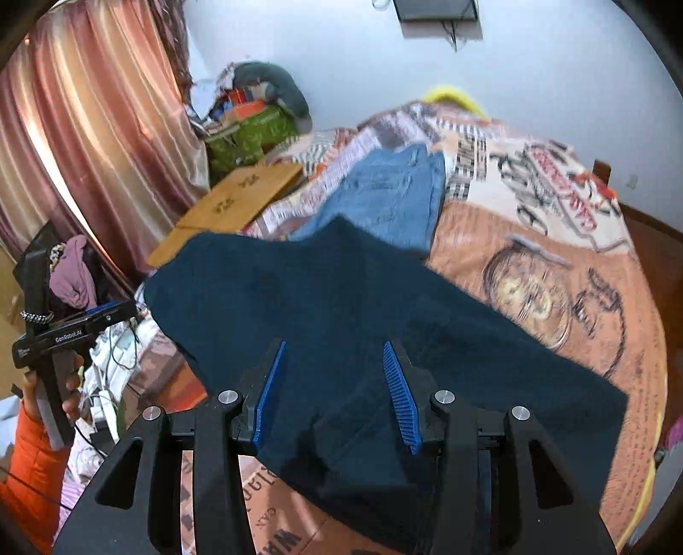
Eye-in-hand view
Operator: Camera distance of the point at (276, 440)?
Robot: 160 millimeters.
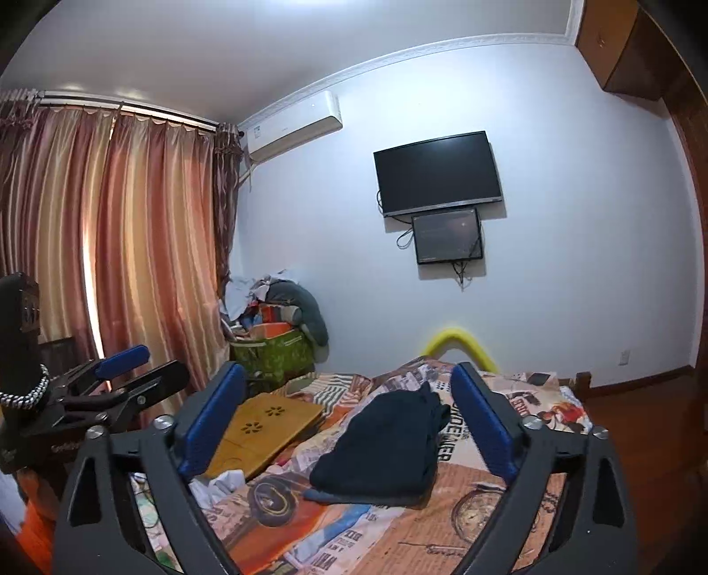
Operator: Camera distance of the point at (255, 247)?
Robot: 2226 millimeters.
